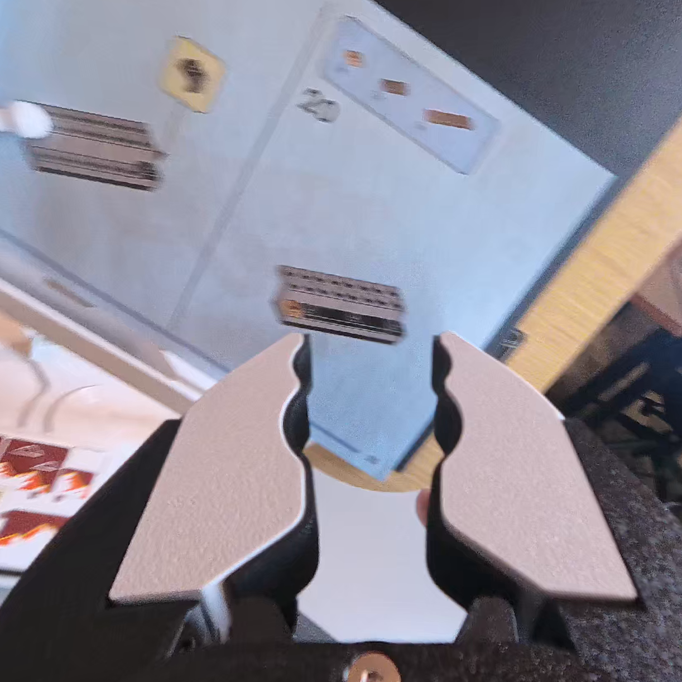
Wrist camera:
Looking at this photo, what's the depth of the spot at pixel (649, 49)?
[A] 8in
[B] 5in
[C] 12in
[B] 5in
Looking at this photo, what's the depth of the spot at pixel (537, 177)? Round it.
5in
Looking at this photo, what's the depth of the spot at pixel (173, 548)?
[A] 3in
[B] 5in
[C] 9in
[A] 3in
Looking at this photo, what's the depth of the spot at pixel (257, 136)?
[A] 2in
[B] 10in
[C] 3in
[D] 6in
[D] 6in
Looking at this photo, what's the depth of the spot at pixel (305, 268)?
[A] 4in
[B] 6in
[C] 2in
[D] 3in
[B] 6in
Looking at this photo, what's the depth of the spot at pixel (594, 19)?
[A] 8in
[B] 13in
[C] 3in
[D] 5in
[D] 5in
